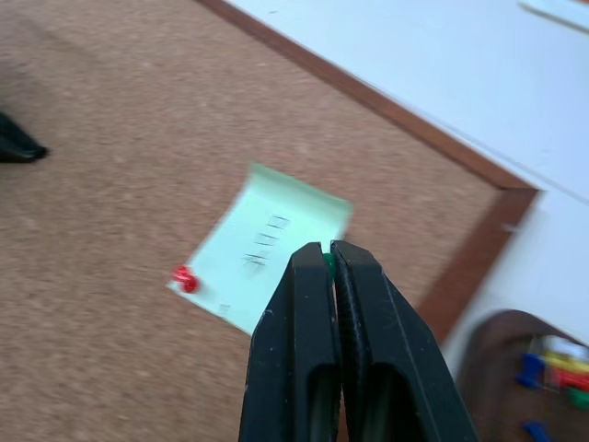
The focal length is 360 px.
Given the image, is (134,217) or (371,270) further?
(134,217)

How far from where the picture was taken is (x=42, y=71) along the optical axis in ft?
0.704

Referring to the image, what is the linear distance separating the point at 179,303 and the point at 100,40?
20.1cm

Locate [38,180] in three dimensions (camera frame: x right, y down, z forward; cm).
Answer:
(-11.8, -1.9, 16.8)

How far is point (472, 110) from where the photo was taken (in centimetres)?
26.6

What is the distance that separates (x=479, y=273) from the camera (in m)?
0.165

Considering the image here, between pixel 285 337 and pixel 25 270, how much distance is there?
130 millimetres

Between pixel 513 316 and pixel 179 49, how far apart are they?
25.3cm

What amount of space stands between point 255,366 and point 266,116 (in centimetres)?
17.7

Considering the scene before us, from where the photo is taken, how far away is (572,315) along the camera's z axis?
0.576 ft

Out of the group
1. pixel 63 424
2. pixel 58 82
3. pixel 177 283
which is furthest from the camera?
pixel 58 82

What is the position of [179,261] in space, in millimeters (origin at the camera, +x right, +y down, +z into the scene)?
(-47, 17, 153)

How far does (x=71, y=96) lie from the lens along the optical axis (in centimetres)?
20.5

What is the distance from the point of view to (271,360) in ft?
0.204

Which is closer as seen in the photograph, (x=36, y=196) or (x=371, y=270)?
(x=371, y=270)

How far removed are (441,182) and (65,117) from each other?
20.9 centimetres

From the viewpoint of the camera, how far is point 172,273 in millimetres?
150

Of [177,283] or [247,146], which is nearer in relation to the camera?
[177,283]

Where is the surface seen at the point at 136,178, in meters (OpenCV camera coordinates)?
(-0.075, -0.021, 0.176)

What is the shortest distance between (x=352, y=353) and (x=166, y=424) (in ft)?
0.278

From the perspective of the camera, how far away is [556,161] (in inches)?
9.62

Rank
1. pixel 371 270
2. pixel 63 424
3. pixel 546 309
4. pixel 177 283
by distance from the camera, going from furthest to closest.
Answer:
pixel 546 309 > pixel 177 283 > pixel 63 424 > pixel 371 270

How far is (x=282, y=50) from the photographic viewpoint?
259 mm
